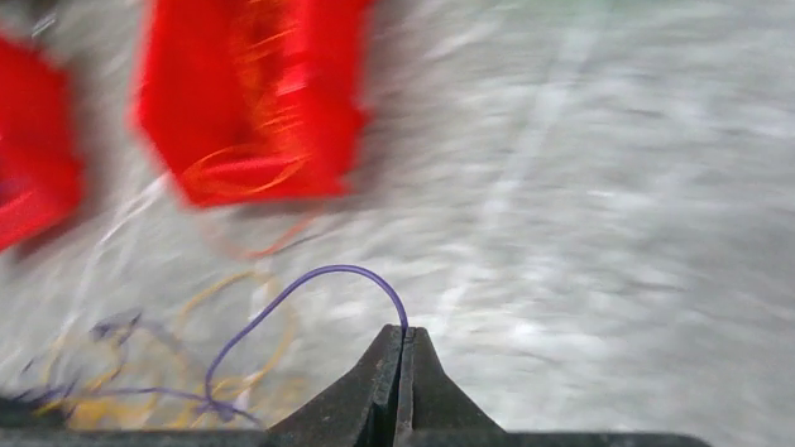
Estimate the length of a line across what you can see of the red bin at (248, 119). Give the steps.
True span ≈ 13.1 cm
Edge pixels: (138, 87), (359, 87)
Apparent span = 359 − 138 = 221 px
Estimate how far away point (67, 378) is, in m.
0.42
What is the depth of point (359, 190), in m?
0.35
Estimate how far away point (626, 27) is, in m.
0.30
